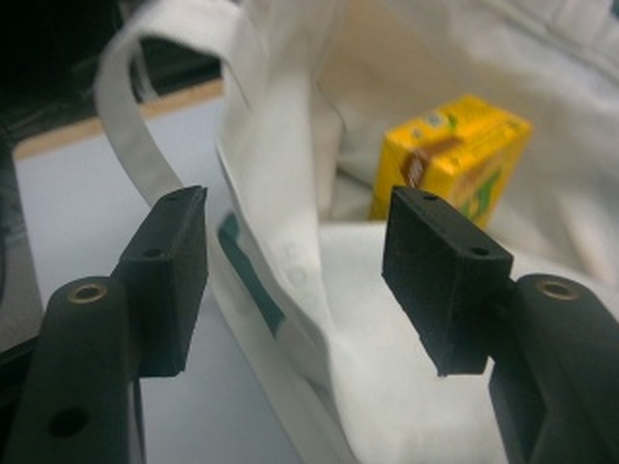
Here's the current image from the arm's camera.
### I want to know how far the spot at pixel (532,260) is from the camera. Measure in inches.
Depth: 10.6 in.

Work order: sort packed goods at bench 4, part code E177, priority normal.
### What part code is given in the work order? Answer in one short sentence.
The part code is E177.

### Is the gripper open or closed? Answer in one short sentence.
The gripper is open.

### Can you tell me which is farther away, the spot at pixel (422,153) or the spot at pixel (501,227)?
The spot at pixel (501,227) is the farther one.

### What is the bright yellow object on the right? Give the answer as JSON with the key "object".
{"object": "box"}

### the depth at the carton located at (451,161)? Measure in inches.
It's about 7.6 in away.

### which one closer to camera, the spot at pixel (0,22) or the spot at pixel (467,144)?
The spot at pixel (467,144).

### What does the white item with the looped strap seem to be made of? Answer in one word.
Fabric

